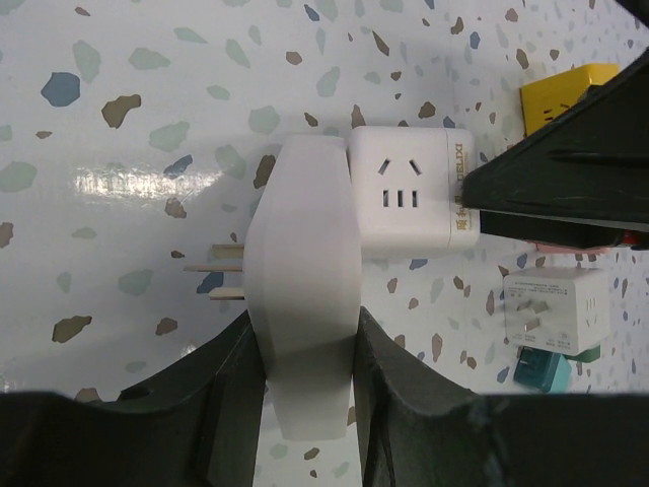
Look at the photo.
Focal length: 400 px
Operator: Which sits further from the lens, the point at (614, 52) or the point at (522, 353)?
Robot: The point at (614, 52).
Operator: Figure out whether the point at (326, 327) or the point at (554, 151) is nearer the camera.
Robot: The point at (326, 327).
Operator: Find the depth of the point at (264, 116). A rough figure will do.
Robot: 213 millimetres.
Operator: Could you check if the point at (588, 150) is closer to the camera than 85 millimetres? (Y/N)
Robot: N.
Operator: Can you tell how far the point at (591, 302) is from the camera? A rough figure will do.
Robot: 306 millimetres.
